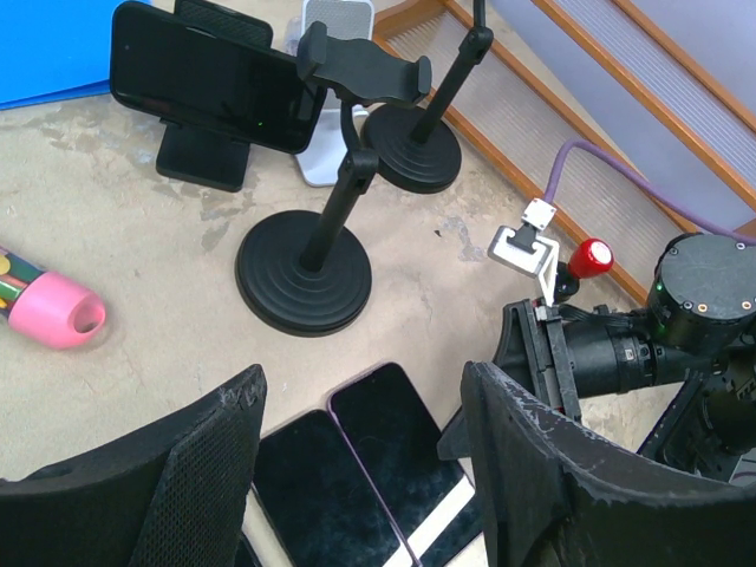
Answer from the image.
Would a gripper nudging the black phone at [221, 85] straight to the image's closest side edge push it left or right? left
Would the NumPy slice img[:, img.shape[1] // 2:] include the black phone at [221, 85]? no
